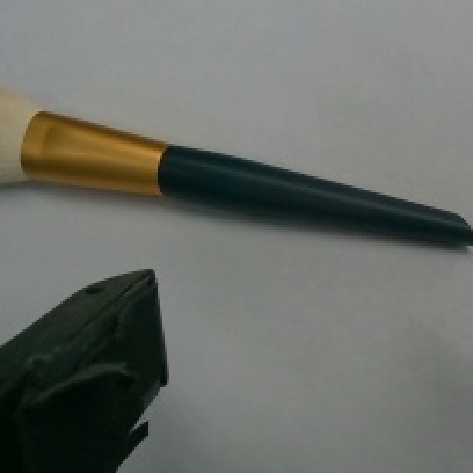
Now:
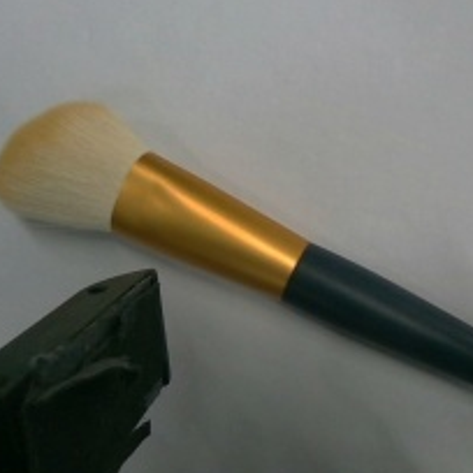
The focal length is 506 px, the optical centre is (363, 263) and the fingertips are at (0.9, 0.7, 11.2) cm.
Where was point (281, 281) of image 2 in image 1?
[154, 172]
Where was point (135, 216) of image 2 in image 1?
[40, 156]
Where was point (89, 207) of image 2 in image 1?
[2, 161]
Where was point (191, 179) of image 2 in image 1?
[76, 121]
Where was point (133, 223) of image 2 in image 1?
[39, 161]
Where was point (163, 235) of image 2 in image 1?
[65, 163]
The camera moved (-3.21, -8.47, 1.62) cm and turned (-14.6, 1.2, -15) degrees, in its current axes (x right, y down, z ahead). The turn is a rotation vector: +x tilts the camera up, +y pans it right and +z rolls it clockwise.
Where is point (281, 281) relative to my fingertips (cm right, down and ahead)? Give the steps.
Same point in image 1: (154, 172)
Lens distortion: small
With the camera's turn undone = (154, 172) rotated by (14.6, -1.2, 15) degrees = (172, -31)
Shift in y = -31 - 281 = -312 px
Pixels from centre = -31 - 263 = -294 px
Depth = (focal length * move down - pixels from centre * move ahead) / shift = (506 * (-8.47) - (-294) * 1.62) / (-312) = (-4285.82 - (-476.28)) / (-312) = -3809.54 / (-312) = 12.2 cm
Right of the camera = (x - centre x) * depth / focal length = (281 - 363) * 12.2 / 506 = -2.0 cm
Down from the camera = (y - centre y) * depth / focal length = (281 - 263) * 12.2 / 506 = 0.4 cm
Offset = (right, down, depth) - fingertips = (-2.0, 0.4, 12.2) - (0.9, 0.7, 11.2) = (-2.9, -0.3, 1.0) cm
Between the fingers? maybe
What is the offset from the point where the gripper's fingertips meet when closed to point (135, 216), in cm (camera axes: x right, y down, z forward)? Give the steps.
Same point in image 1: (40, 156)
Lens distortion: small
With the camera's turn undone = (40, 156) rotated by (14.6, -1.2, 15) degrees = (48, -88)
Shift in y = -88 - 216 = -304 px
Pixels from centre = -88 - 263 = -351 px
Depth = (focal length * move down - pixels from centre * move ahead) / shift = (506 * (-8.47) - (-351) * 1.62) / (-304) = (-4285.82 - (-568.62)) / (-304) = -3717.2 / (-304) = 12.2 cm
Right of the camera = (x - centre x) * depth / focal length = (135 - 363) * 12.2 / 506 = -5.5 cm
Down from the camera = (y - centre y) * depth / focal length = (216 - 263) * 12.2 / 506 = -1.1 cm
Offset = (right, down, depth) - fingertips = (-5.5, -1.1, 12.2) - (0.9, 0.7, 11.2) = (-6.4, -1.8, 1.0) cm
Between the fingers? no
